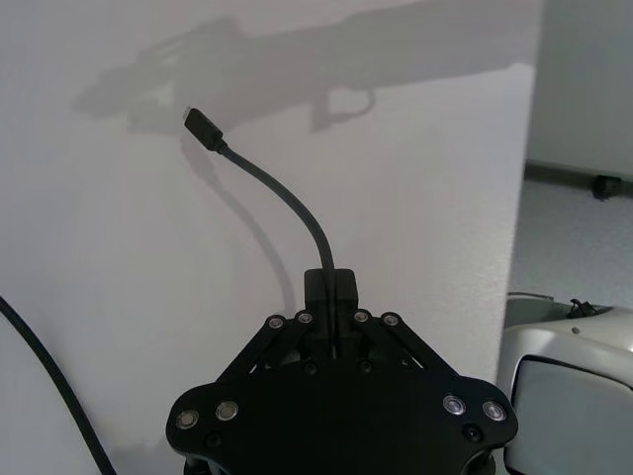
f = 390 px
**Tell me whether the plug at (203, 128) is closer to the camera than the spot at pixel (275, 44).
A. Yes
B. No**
A

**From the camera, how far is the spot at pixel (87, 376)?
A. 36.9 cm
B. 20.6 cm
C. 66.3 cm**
B

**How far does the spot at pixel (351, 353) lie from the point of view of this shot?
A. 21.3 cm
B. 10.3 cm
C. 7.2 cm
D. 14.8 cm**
D

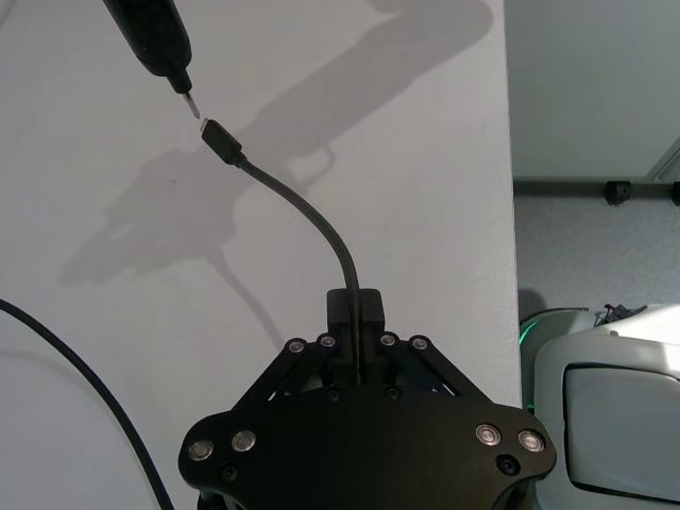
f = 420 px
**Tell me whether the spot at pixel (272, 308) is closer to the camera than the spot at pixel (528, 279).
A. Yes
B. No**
A

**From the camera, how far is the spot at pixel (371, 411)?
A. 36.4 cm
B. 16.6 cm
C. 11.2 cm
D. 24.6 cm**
C

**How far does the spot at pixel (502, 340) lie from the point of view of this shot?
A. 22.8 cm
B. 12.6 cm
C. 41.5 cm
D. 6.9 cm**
A

